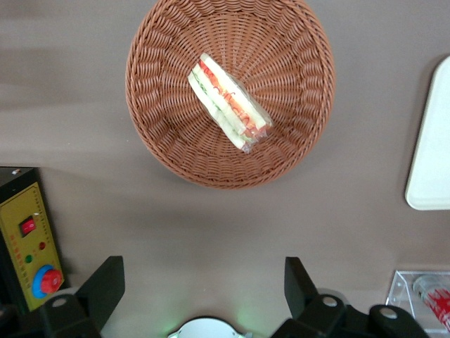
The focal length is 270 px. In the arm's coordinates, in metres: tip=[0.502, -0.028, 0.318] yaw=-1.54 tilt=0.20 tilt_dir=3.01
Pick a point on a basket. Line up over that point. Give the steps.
Basket: pixel (269, 42)
Going straight down, the gripper lands at: (224, 139)
Offset right in the picture ≈ 0.068 m
Offset up in the picture ≈ 0.143 m
Picture right, in the arm's axes = (cos(yaw), sin(yaw)) = (cos(-1.54), sin(-1.54)) = (0.031, -1.000)
Picture up, in the arm's axes = (-sin(yaw), cos(yaw)) = (1.000, 0.031)
Move = offset right × picture right + offset up × picture up = 0.068 × (0.031, -1.000) + 0.143 × (1.000, 0.031) = (0.145, -0.064) m
Target = tip + move = (0.502, -0.028) + (0.145, -0.064) = (0.647, -0.092) m
Distance to move = √(0.145² + (-0.064)²) = 0.158 m
Lined up already (within 0.02 m)? 0.158 ≥ 0.02, so no
